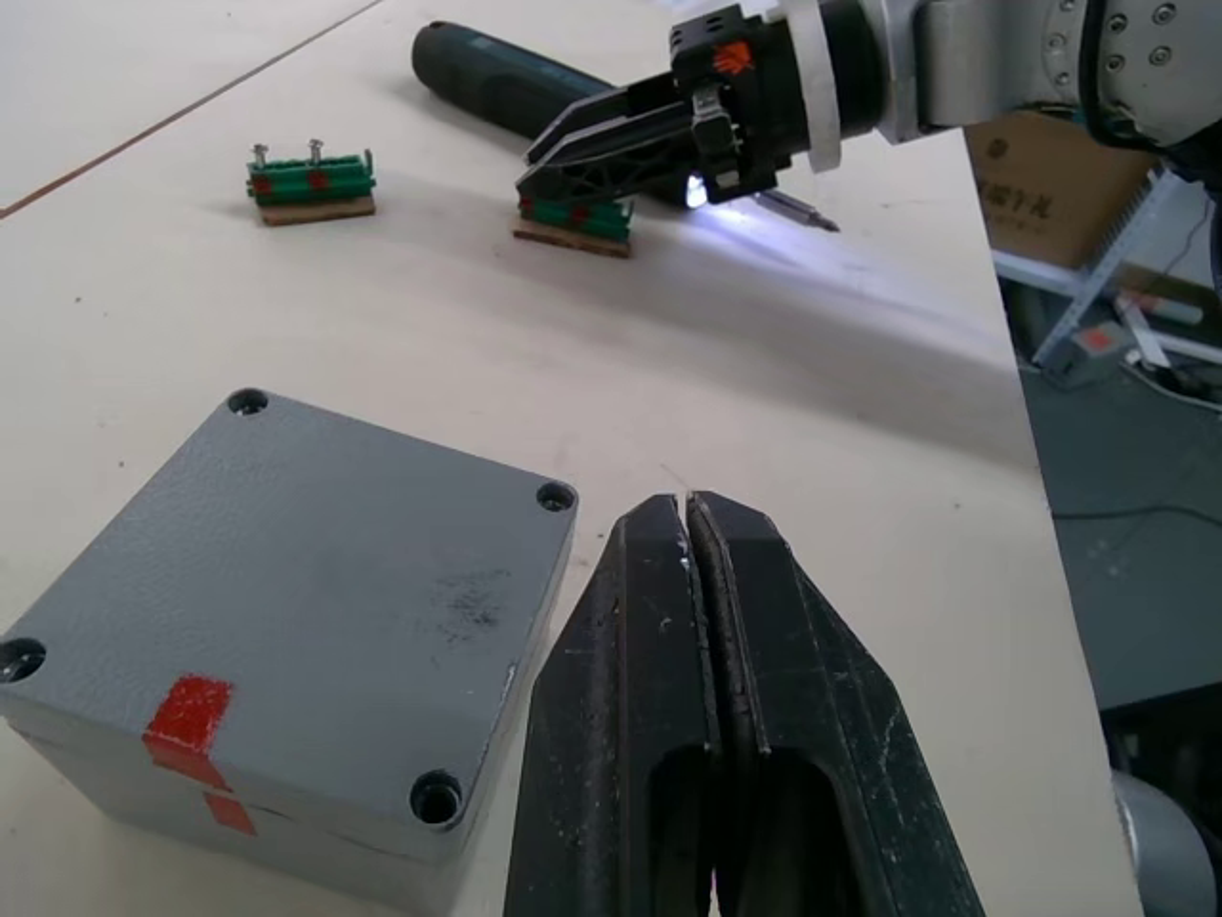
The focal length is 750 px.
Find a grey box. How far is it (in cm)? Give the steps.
Position in the image: (273, 669)
Edges: (71, 566), (512, 705)
Span in pixels = sqrt((512 - 71)^2 + (705 - 566)^2) = 462 px
Actual span: about 7.6 cm
Distance = focal length * actual span / span in pixels = 750 * 7.6 / 462 = 12.3 cm
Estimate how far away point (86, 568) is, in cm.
12.2
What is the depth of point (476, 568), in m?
0.138
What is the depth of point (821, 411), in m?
0.278
